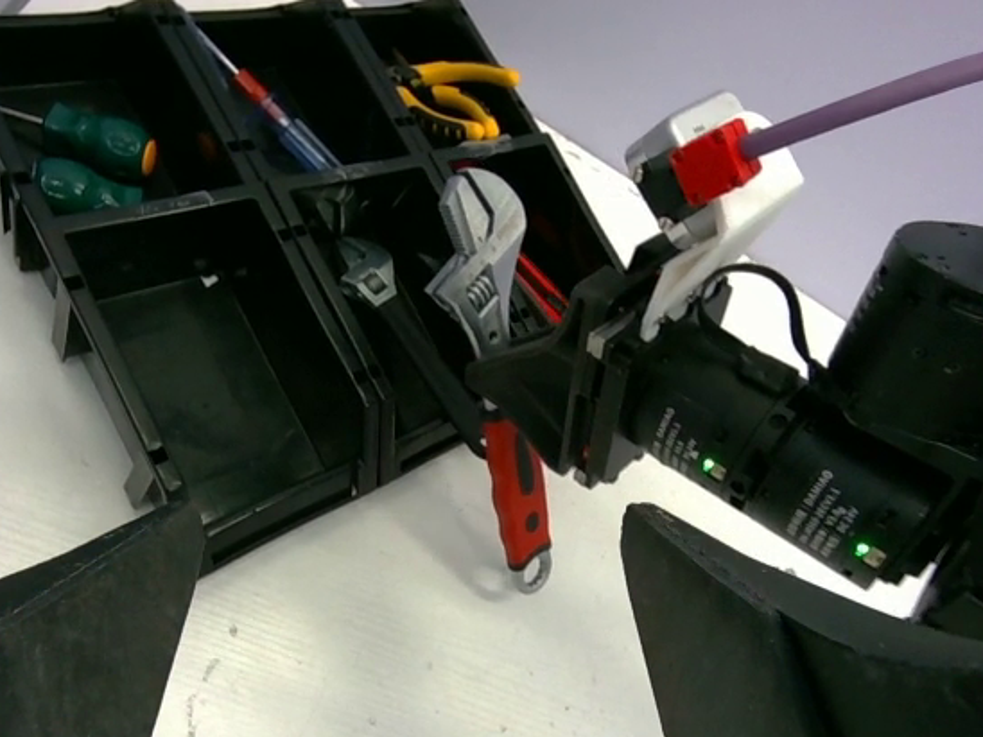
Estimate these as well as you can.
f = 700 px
**If we only count the gripper's forward direction, how far is the black plastic divided tray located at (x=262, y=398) from the fingertips? Use a full sentence.**
To be level with the black plastic divided tray, the gripper must still advance 205 mm.

**Say whether the black plastic divided tray is left of the gripper. Answer yes or no.**
yes

